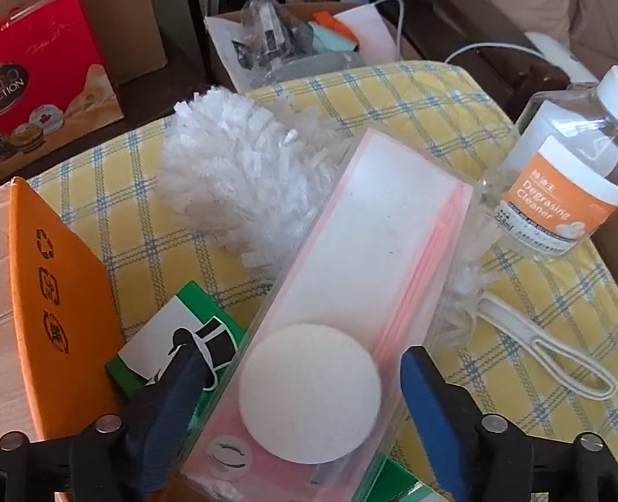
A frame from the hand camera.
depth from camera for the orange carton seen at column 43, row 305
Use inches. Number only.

3.9

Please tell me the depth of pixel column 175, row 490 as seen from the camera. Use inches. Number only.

4.1

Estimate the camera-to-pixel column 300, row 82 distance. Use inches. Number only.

10.4

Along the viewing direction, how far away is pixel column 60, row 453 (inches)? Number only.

2.4

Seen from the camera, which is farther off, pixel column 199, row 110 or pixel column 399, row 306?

pixel column 199, row 110

